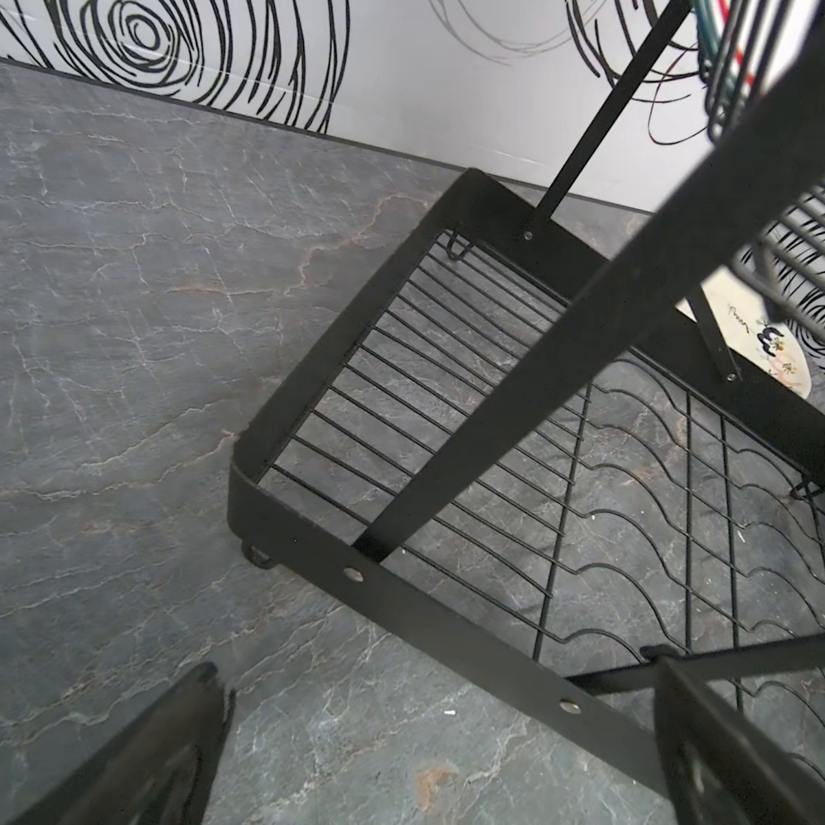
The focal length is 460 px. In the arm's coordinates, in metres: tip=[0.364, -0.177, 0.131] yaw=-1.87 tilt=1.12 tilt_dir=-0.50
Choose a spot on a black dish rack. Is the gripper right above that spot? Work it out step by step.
Black dish rack: pixel (512, 379)
Spot straight below the gripper: (318, 729)
Offset right in the image ≈ -0.001 m
Offset up in the image ≈ 0.044 m
Image right, in the arm's axes = (cos(yaw), sin(yaw)) = (cos(-1.87), sin(-1.87)) = (-0.295, -0.956)
Image up, in the arm's axes = (-sin(yaw), cos(yaw)) = (0.956, -0.295)
Move = offset right × image right + offset up × image up = -0.001 × (-0.295, -0.956) + 0.044 × (0.956, -0.295) = (0.042, -0.012) m
Target = tip + move = (0.364, -0.177) + (0.042, -0.012) = (0.406, -0.189) m
Distance to move = √(0.042² + (-0.012)²) = 0.044 m
Lined up (within 0.02 m)? 0.044 ≥ 0.02, so no
